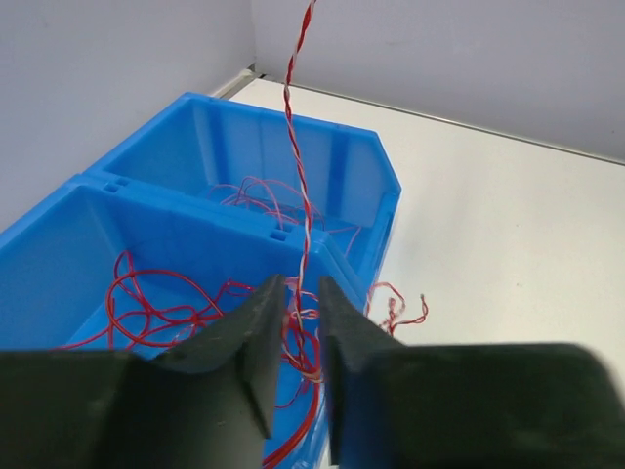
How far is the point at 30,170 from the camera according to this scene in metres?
0.401

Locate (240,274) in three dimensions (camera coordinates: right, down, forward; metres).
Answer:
(-0.057, 0.026, 0.293)

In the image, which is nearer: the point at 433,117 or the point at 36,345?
the point at 36,345

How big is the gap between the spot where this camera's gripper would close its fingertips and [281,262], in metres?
0.117

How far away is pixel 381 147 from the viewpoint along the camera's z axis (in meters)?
0.356

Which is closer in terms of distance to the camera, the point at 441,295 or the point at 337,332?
the point at 337,332

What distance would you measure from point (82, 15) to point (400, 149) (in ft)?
1.334

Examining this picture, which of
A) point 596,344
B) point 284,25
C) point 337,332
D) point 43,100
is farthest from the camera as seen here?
point 284,25

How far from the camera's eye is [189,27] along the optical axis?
1.795 feet

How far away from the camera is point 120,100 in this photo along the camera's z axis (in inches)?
18.81

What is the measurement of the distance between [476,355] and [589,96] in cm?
68.7

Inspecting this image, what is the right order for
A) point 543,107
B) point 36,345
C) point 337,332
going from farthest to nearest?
point 543,107
point 36,345
point 337,332

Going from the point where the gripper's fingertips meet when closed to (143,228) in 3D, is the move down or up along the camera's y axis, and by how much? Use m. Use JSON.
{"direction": "up", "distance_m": 0.025}

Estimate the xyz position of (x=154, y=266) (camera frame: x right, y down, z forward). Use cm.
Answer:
(-13.9, 2.3, 33.0)

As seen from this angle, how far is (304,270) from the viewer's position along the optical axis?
0.861ft

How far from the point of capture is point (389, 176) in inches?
14.53

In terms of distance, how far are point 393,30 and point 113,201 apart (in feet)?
1.699

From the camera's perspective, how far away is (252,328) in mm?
91

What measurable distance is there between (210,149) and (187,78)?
230 mm

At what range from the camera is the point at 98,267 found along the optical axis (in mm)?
322

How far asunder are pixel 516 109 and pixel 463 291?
1.288 feet

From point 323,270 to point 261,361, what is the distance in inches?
6.79

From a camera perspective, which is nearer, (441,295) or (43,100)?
(441,295)

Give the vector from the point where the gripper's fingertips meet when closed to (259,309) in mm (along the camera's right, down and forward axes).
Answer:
(-9, 3, -45)

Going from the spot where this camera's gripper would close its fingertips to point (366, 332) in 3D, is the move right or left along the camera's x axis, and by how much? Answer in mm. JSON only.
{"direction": "right", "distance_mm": 18}

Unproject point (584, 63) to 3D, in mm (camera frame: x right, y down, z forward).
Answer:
(379, -249, 532)

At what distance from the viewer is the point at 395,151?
0.532 m
